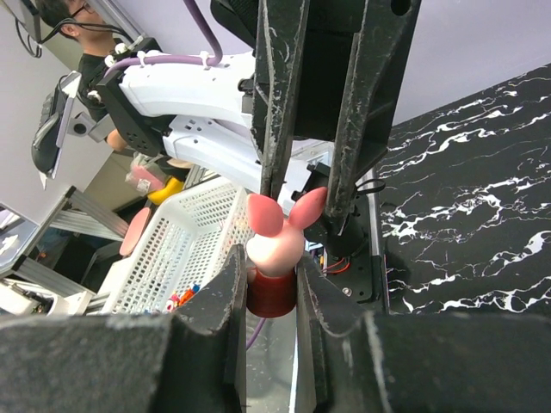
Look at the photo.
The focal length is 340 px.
Prompt: How much distance separates the camera from pixel (x=458, y=70)?
Response: 588 mm.

Prompt: Give me the range from the camera to pixel (x=219, y=166).
Response: 441 mm.

Prompt: Range to pixel (x=403, y=255)?
Response: 468 mm.

